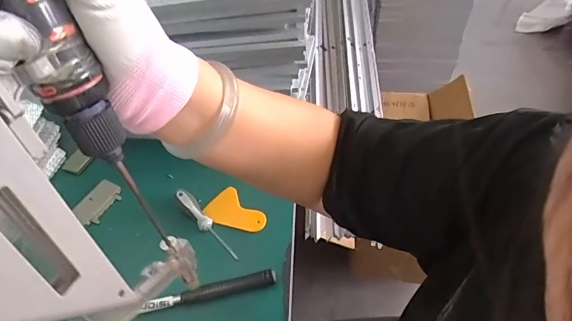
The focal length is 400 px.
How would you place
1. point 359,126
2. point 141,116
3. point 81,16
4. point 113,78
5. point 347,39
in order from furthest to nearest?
point 347,39, point 359,126, point 141,116, point 113,78, point 81,16

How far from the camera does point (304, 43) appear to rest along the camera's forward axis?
522mm

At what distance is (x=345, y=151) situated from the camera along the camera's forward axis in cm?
36.0

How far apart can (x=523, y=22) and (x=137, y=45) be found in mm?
1985

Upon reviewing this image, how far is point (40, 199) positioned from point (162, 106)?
0.298 ft

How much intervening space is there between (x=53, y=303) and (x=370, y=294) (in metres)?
1.084

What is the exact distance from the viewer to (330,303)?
4.322 ft

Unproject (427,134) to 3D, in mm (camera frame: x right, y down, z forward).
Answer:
(118, -22, 334)

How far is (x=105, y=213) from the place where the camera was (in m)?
0.666

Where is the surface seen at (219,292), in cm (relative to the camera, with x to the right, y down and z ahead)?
(-9.2, 18.4, 55.4)

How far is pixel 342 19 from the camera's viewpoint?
119.5 centimetres

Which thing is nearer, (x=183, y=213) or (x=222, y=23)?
(x=222, y=23)

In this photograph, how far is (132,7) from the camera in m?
0.216

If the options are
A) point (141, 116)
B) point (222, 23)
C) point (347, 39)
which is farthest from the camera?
point (347, 39)

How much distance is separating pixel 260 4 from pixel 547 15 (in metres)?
1.772

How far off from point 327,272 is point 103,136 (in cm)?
118.4

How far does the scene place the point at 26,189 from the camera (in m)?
0.185

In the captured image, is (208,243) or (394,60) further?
(394,60)

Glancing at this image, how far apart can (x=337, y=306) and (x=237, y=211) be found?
2.746ft

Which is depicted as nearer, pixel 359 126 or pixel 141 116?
pixel 141 116

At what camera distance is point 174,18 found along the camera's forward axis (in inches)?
19.76

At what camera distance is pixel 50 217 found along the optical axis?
7.71 inches

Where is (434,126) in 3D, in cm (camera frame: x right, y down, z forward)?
(12.4, -2.9, 33.4)
